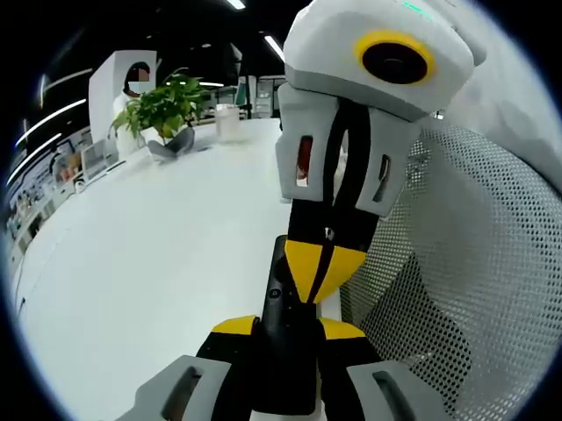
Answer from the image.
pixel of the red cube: not in this picture
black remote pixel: 285,351
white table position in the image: 149,254
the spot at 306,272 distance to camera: 11.7cm
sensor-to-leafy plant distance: 39.2cm
